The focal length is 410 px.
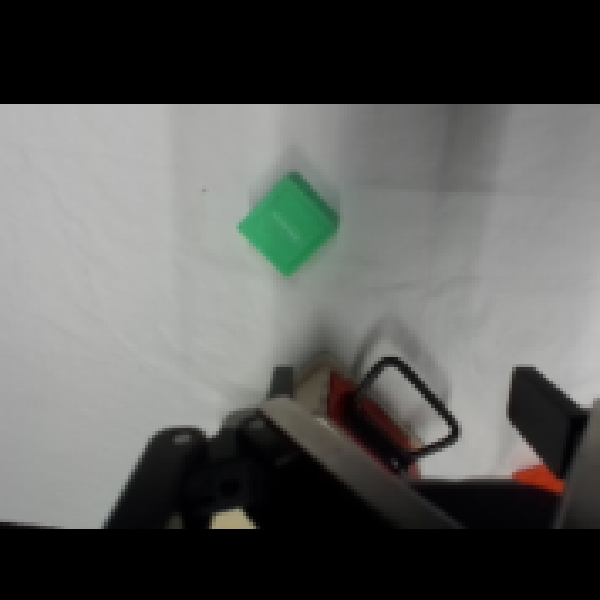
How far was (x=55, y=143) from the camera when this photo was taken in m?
0.37

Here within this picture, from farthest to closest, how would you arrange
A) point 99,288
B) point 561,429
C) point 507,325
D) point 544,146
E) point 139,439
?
point 139,439, point 99,288, point 507,325, point 544,146, point 561,429

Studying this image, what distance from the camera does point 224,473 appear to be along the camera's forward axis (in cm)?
10.1

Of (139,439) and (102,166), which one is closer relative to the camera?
(102,166)

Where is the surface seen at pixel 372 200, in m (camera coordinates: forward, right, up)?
(0.346, 0.061, 0.084)

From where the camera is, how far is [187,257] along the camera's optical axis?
1.251 ft

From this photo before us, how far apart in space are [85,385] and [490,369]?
40.9 centimetres

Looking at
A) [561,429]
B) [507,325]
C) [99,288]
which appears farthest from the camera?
[99,288]

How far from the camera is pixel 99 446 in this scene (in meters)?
0.46

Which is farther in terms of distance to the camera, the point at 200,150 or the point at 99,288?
the point at 99,288

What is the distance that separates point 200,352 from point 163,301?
60 millimetres

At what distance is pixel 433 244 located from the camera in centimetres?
34.9

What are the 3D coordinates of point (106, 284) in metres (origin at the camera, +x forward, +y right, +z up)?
(0.399, -0.184, 0.014)

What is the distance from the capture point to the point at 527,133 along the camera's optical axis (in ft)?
1.04

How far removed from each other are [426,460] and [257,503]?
35.5 cm

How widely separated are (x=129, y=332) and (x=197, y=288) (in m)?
0.09

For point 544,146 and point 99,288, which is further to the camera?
point 99,288

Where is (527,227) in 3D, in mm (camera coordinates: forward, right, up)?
(335, 191, 61)

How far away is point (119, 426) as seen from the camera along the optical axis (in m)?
0.45

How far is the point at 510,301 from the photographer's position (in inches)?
13.92

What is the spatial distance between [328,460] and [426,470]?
0.38 meters

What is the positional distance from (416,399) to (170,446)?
13.10 inches

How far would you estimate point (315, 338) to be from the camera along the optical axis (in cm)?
38.7
